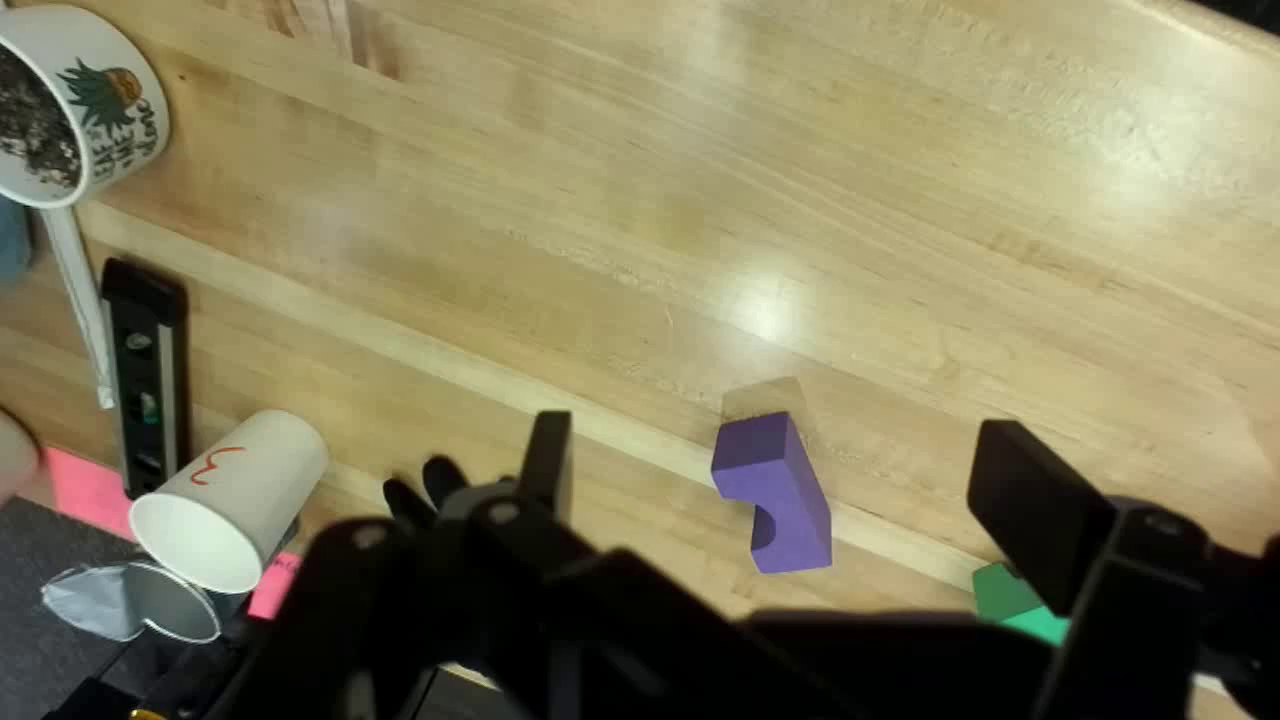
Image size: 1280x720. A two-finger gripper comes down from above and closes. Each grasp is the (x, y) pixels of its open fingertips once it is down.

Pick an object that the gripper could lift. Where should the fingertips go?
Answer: [[716, 496], [863, 486]]

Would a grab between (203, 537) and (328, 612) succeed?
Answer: No

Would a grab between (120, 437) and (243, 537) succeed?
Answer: No

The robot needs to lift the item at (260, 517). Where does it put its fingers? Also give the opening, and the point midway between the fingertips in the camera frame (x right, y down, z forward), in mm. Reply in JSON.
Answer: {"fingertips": [[171, 457], [284, 560]], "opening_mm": 90, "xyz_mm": [-244, 90, 437]}

